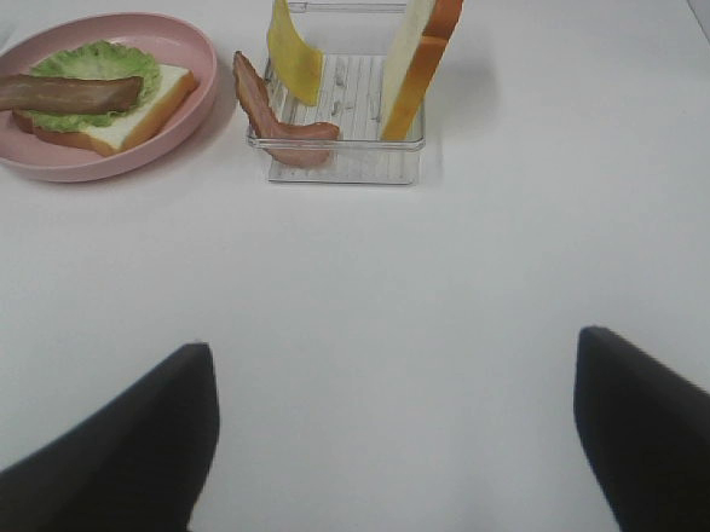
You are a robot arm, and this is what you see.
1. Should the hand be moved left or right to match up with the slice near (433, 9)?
right
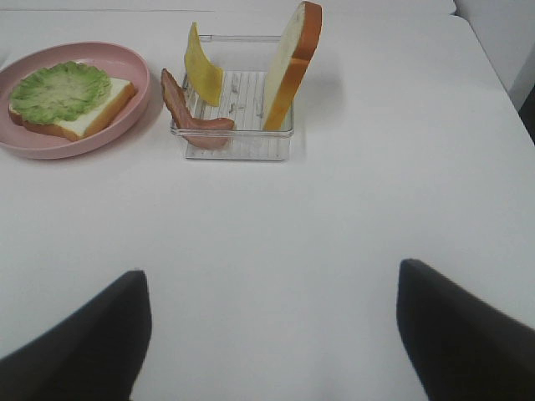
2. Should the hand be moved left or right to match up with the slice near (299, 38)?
right
